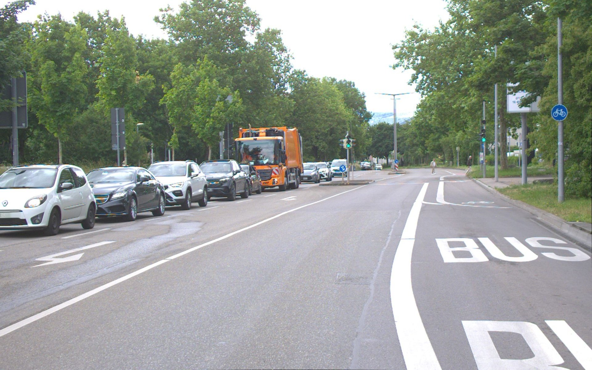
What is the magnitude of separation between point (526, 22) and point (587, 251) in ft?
61.4

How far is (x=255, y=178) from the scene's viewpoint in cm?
4467

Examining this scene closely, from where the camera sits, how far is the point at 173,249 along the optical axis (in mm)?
16795

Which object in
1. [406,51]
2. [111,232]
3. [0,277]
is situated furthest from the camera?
[406,51]

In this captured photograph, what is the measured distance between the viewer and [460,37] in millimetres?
73800

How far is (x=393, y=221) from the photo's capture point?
23261 mm

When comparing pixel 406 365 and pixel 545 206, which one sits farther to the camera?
pixel 545 206

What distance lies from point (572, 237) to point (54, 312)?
10.9 metres

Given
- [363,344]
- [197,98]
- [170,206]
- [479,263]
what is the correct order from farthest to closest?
[197,98] → [170,206] → [479,263] → [363,344]

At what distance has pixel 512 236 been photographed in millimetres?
18526

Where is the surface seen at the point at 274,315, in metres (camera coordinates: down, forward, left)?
(1.27, 10.01, 0.19)

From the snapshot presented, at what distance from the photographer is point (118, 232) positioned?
2118cm

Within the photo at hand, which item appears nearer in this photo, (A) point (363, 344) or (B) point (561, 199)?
(A) point (363, 344)

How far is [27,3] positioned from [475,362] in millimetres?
26048

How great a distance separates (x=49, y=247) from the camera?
57.0 ft

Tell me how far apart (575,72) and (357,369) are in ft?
71.8

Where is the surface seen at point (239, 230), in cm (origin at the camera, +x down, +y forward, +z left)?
(99, 2143, 111)

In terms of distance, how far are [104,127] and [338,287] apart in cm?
5462

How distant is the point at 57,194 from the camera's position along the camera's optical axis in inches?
838

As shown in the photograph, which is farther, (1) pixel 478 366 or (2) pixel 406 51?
(2) pixel 406 51

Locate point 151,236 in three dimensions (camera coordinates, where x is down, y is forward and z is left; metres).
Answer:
(1.03, 20.07, 2.70)

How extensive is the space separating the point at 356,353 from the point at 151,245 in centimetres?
983

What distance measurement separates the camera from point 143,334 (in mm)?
8925
